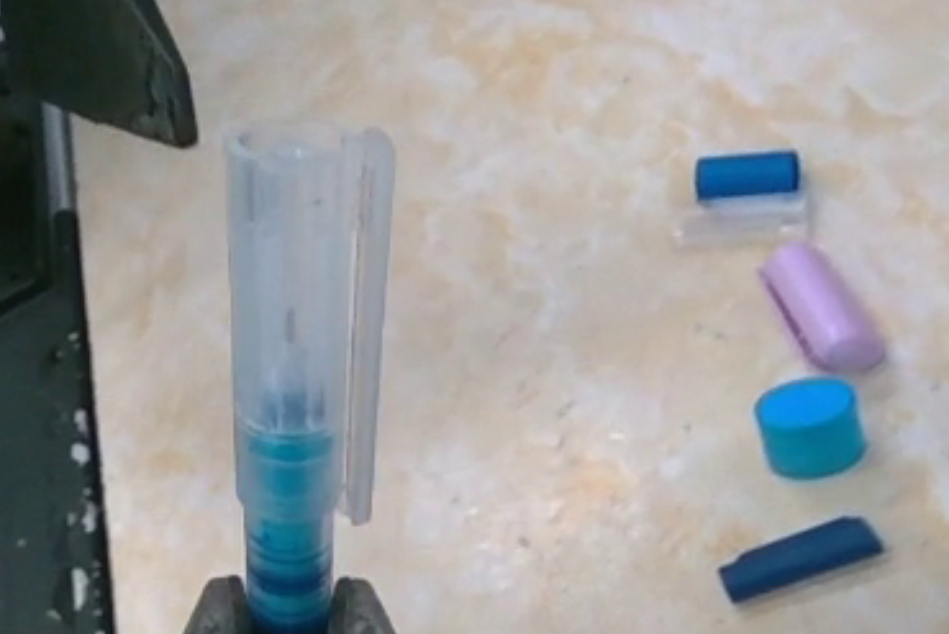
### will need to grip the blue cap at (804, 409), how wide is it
around 0.025 meters

